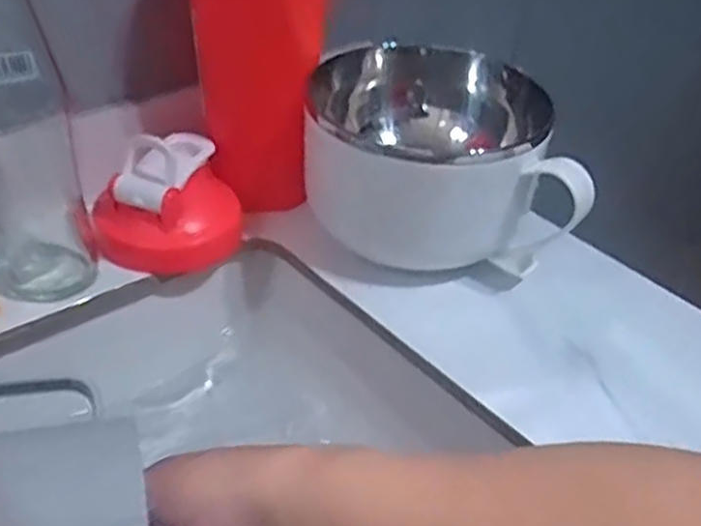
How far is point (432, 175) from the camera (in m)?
0.43
